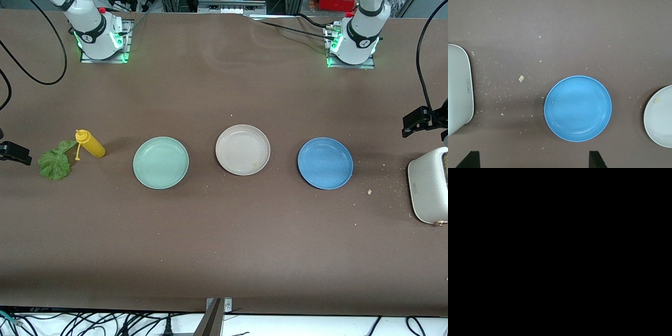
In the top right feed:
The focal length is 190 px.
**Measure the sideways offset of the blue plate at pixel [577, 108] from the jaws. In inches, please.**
right 4.1 in

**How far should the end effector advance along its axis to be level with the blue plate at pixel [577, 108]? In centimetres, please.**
around 39.1 cm

